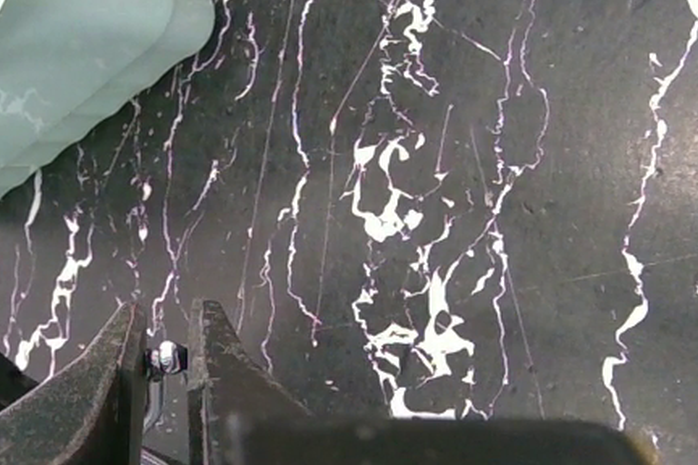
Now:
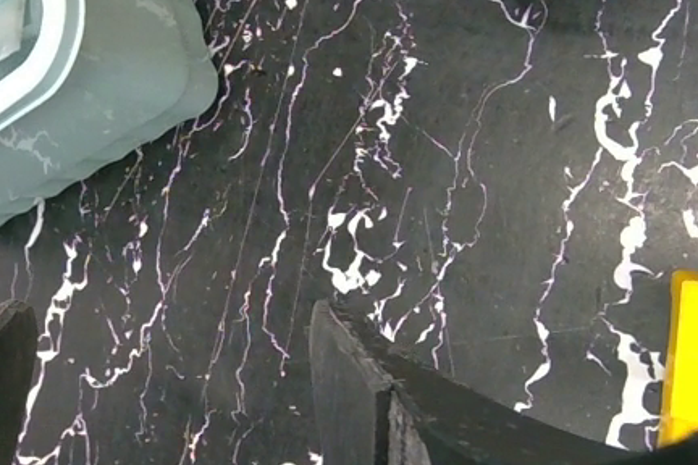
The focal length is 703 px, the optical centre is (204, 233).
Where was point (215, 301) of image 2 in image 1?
[232, 265]
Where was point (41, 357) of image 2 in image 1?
[50, 345]
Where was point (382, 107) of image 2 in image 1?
[409, 12]
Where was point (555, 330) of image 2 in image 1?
[650, 262]
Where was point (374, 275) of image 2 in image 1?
[414, 216]
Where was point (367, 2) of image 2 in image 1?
out of view
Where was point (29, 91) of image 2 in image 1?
out of view
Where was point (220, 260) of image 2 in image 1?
[234, 218]
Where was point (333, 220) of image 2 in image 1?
[361, 155]
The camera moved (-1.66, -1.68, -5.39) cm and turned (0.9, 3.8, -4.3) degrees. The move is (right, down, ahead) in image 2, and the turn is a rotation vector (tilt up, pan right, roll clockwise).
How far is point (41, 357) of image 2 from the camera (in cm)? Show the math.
Same point in image 1: (50, 345)
Lens distortion: small
Corrected for the turn = (50, 345) rotated by (-0.9, -3.8, 4.3) degrees = (-9, 345)
Parallax in x = -9 - 41 = -50 px
Pixels from centre = -9 - 204 = -213 px
Depth = (focal length * move right - pixels from centre * move ahead) / parallax = (703 * (-1.66) - (-213) * (-5.39)) / (-50) = (-1166.98 - 1148.07) / (-50) = -2315.05 / (-50) = 46.3 cm
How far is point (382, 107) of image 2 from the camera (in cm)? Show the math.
Same point in image 1: (409, 12)
Lens distortion: small
Corrected for the turn = (409, 12) rotated by (-0.9, -3.8, 4.3) degrees = (374, 42)
Parallax in y = 42 - 107 = -65 px
Pixels from centre = 42 - 233 = -191 px
Depth = (focal length * move down - pixels from centre * move ahead) / parallax = (703 * (-1.68) - (-191) * (-5.39)) / (-65) = (-1181.04 - 1029.49) / (-65) = -2210.53 / (-65) = 34.0 cm
